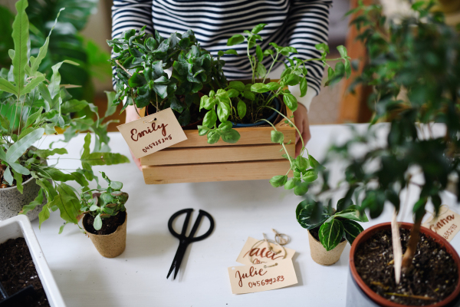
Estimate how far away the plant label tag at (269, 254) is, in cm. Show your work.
Edges: (242, 247), (291, 257)
Physical size across the view ≈ 12.9 cm
Size in the image = √((291 - 242)² + (257 - 247)²) = 50 px
Focal length ≈ 340 px
Distance from the camera = focal length × physical size / size in the image = 340 × 12.9 / 50 = 87.7 cm
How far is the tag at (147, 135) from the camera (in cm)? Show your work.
Edges: (126, 142), (178, 122)
Physical size across the view ≈ 13.6 cm
Size in the image = √((178 - 126)² + (142 - 122)²) = 56 px
Distance from the camera = focal length × physical size / size in the image = 340 × 13.6 / 56 = 82.6 cm
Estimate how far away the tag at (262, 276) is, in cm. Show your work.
Edges: (230, 281), (295, 271)
Physical size across the view ≈ 15.8 cm
Size in the image = √((295 - 230)² + (281 - 271)²) = 66 px
Distance from the camera = focal length × physical size / size in the image = 340 × 15.8 / 66 = 81.4 cm
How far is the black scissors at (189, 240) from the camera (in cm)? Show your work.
Edges: (213, 218), (166, 276)
Physical size across the view ≈ 20.3 cm
Size in the image = √((213 - 166)² + (276 - 218)²) = 75 px
Distance from the camera = focal length × physical size / size in the image = 340 × 20.3 / 75 = 92.0 cm
